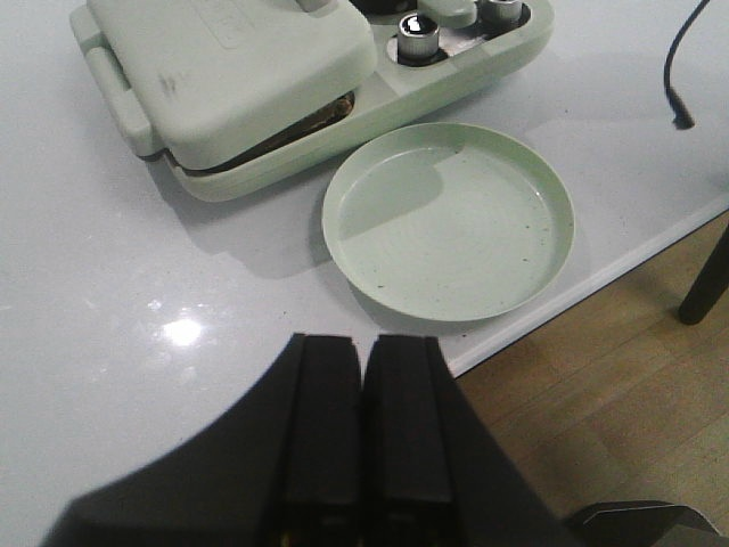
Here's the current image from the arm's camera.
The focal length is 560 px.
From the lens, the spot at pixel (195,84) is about 0.385 m away.
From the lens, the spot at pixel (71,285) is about 0.421 m away.
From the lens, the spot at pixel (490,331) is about 0.380 m away.
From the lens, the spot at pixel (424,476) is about 0.073 m away.
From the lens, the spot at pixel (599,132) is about 0.480 m away.
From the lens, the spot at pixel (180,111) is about 0.375 m away.
